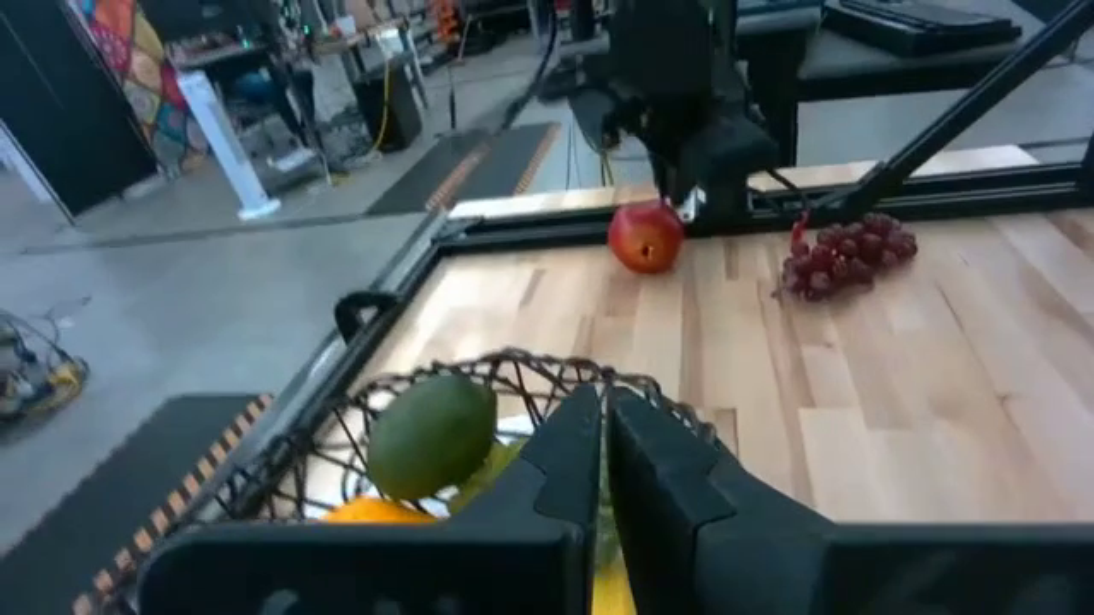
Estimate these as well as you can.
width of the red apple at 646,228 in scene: 7.8 centimeters
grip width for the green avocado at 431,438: 6.9 centimeters
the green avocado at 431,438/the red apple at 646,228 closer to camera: the green avocado
